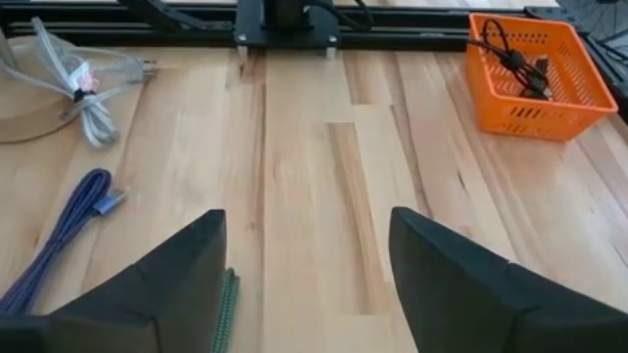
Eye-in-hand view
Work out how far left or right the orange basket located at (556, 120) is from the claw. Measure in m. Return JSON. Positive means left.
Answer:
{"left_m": -0.266}
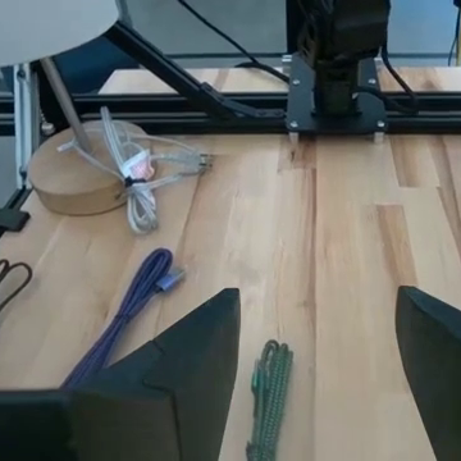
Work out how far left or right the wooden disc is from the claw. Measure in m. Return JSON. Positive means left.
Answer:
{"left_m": 0.223}
